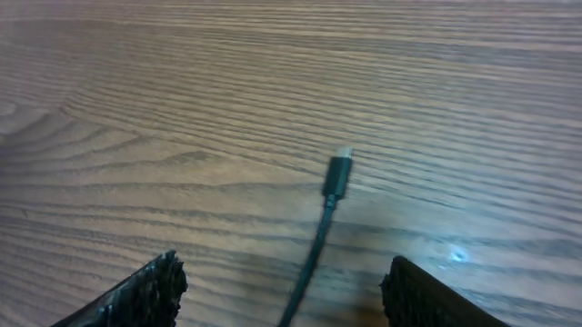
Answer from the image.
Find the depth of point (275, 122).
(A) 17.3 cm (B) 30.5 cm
(A) 17.3 cm
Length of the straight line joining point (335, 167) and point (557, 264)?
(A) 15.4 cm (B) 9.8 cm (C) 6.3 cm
(B) 9.8 cm
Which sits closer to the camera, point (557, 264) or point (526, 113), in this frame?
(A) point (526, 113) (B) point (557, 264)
(B) point (557, 264)
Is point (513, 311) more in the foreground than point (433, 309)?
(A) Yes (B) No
(B) No
